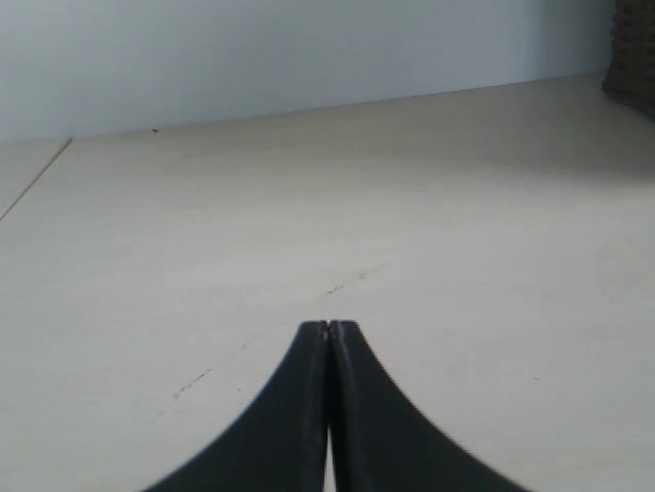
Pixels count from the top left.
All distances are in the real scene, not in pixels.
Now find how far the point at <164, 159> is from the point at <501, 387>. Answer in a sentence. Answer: The real-world distance between the point at <501, 387> and the point at <164, 159> is approximately 45.7 centimetres.
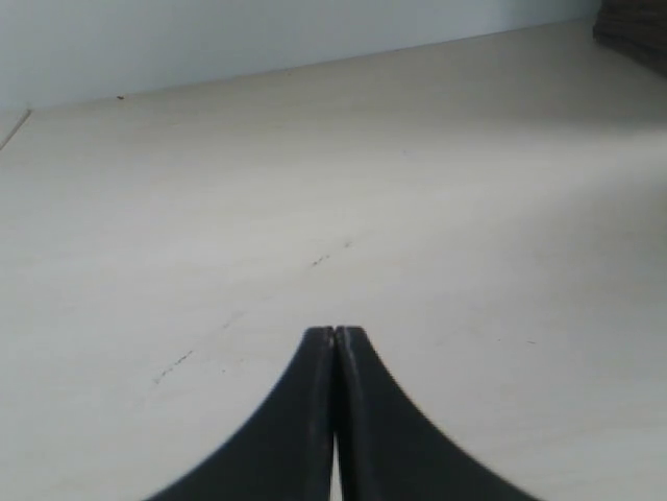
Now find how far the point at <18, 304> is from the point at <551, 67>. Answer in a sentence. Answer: The real-world distance between the point at <551, 67> and the point at <18, 304> is approximately 57.1 centimetres.
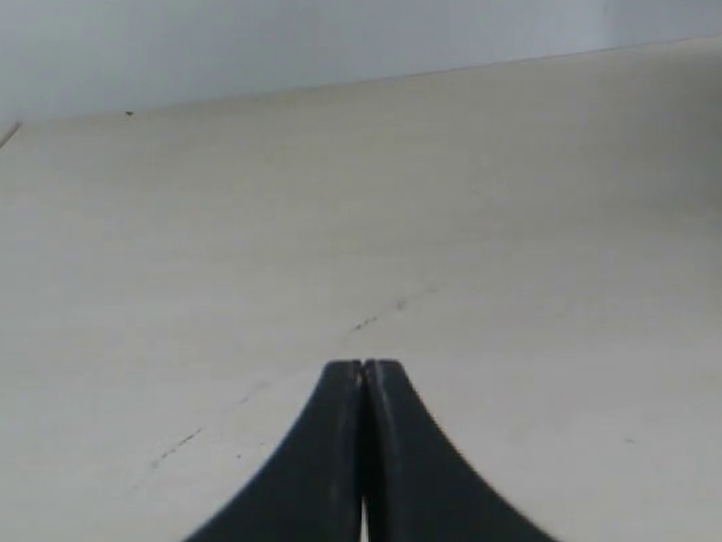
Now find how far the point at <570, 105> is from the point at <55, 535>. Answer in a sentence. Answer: The real-world distance between the point at <55, 535> and the point at <570, 105> is approximately 48.7 centimetres.
